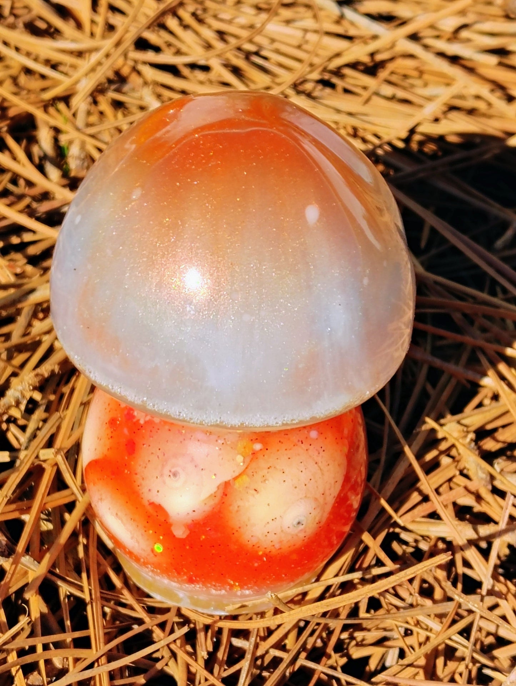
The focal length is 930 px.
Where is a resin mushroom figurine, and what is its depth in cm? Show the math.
Pixel: (231, 339)
Opposite edges: (219, 610), (240, 96)
Size in the image = sqrt((240 - 219)**2 + (610 - 96)**2) = 514 px
Actual size ~ 6.6 cm
Distance = focal length * actual size / size in the image = 930 * 6.6 / 514 = 11.9 cm
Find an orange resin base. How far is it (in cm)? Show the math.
Pixel: (220, 501)
Opposite edges: (89, 491), (356, 508)
Size in the image = sqrt((356 - 89)**2 + (508 - 491)**2) = 268 px
Actual size ~ 4.0 cm
Distance = focal length * actual size / size in the image = 930 * 4.0 / 268 = 13.9 cm
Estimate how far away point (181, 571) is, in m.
0.141
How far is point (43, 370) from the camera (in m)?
0.165
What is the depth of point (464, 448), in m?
0.169
